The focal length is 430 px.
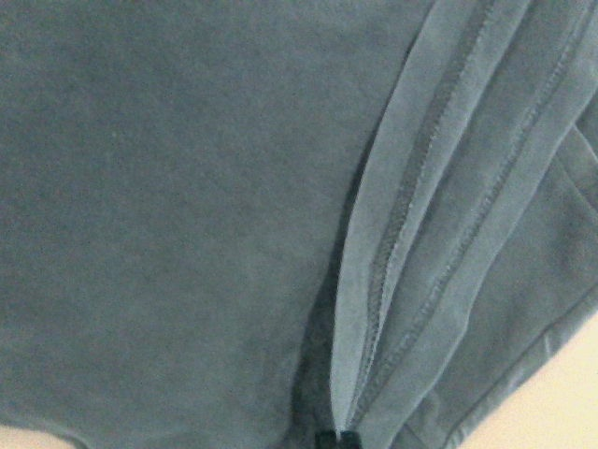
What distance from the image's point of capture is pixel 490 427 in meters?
0.20

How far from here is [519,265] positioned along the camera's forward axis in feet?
0.63

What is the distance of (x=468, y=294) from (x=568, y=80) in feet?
0.33

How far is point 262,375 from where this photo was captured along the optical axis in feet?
0.56

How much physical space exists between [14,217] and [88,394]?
2.68 inches

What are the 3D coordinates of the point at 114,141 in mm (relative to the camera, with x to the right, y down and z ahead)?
(-66, -29, 153)

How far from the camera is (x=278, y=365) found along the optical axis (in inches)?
6.77

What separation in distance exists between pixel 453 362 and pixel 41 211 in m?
0.17

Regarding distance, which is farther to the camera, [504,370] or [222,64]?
[504,370]

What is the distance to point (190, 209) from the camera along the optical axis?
160 mm

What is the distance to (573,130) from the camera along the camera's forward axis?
0.621 feet

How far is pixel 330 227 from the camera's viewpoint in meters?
0.17

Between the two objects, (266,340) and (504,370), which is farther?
(504,370)

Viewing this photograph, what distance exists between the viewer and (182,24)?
0.15 metres

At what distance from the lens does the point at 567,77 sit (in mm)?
185

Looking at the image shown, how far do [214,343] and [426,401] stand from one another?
0.309 feet

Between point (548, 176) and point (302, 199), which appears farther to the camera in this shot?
point (548, 176)

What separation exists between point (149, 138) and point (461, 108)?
12.3cm

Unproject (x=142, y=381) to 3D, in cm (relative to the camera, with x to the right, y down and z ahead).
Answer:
(-5.9, 5.9, 16.0)

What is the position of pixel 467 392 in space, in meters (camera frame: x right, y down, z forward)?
(0.074, 0.075, 0.190)

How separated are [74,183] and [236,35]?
0.08m
